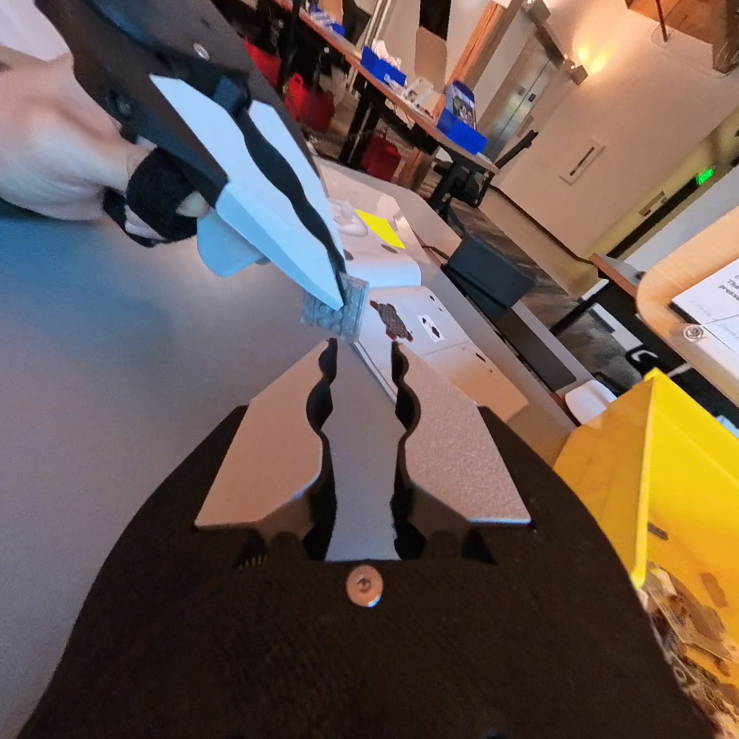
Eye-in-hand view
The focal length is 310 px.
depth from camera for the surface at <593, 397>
~17.2 in
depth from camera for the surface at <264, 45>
~130.7 in
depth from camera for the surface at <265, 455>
~3.1 in
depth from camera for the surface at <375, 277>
~13.9 in
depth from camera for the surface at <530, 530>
~2.4 in
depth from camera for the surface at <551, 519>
~2.5 in
